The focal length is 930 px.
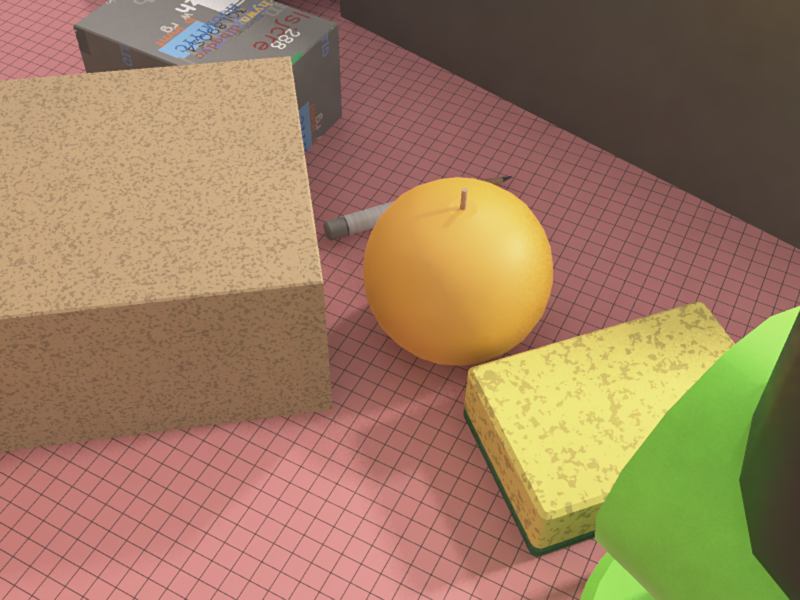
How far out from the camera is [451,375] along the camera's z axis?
0.416 meters

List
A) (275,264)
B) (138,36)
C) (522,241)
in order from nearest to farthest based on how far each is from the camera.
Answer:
(275,264), (522,241), (138,36)

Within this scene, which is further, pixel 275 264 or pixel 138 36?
pixel 138 36

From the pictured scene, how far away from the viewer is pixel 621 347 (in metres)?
0.386

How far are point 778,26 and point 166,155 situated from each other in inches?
10.60

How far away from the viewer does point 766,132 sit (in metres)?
0.443

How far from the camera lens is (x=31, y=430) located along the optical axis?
379 millimetres

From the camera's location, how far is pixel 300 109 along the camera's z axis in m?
0.488

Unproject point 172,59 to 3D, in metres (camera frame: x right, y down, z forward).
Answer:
(-0.113, -0.119, 0.464)

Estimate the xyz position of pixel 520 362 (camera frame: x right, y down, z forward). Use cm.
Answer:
(4.9, 2.5, 38.1)

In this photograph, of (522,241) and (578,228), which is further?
(578,228)

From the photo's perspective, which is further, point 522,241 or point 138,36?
point 138,36

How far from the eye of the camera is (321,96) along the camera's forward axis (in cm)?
50.3

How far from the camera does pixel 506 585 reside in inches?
13.90

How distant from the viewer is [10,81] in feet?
1.361

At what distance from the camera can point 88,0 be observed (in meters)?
0.608

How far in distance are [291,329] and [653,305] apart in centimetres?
18.4

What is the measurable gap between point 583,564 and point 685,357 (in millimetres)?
94

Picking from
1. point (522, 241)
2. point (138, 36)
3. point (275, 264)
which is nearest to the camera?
point (275, 264)

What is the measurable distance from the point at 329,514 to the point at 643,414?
0.426ft

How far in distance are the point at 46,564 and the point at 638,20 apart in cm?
35.8

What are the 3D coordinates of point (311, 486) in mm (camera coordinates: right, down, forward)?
(-36, 76, 379)

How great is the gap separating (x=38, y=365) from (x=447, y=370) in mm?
171
